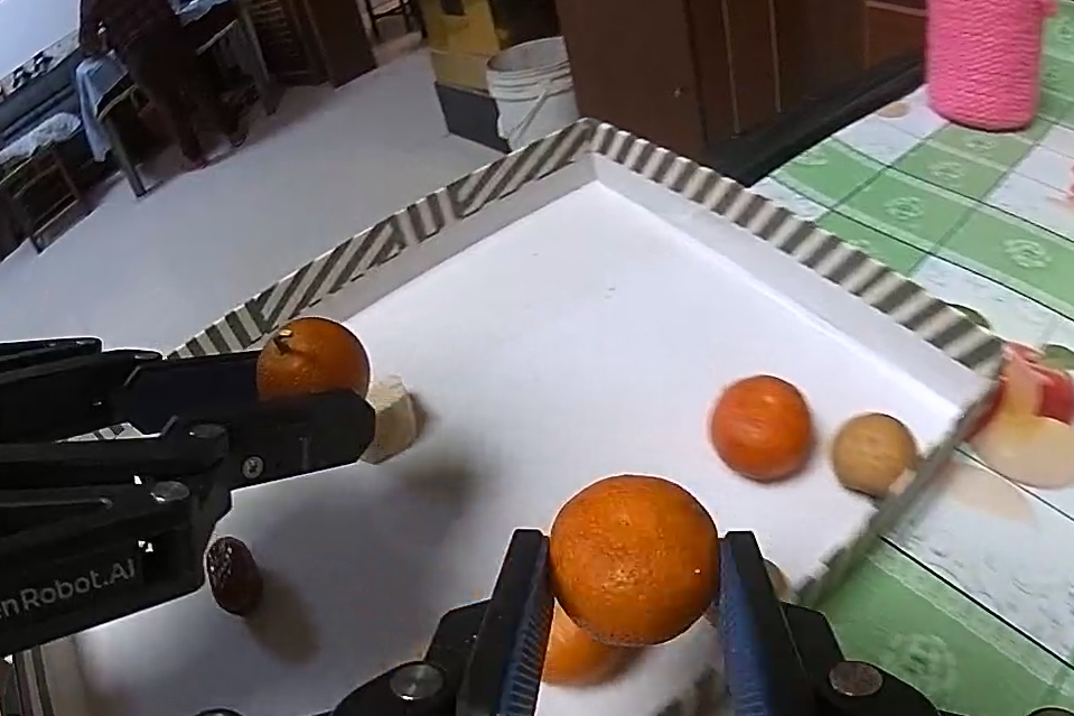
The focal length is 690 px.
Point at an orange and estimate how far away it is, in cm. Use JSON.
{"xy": [632, 545], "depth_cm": 11.0}
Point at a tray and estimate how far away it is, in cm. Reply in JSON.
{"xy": [569, 303], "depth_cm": 28.7}
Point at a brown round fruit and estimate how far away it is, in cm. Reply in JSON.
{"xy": [315, 353], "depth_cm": 16.0}
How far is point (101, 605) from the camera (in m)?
0.080
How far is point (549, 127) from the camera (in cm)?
183.2
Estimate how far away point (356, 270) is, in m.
0.282
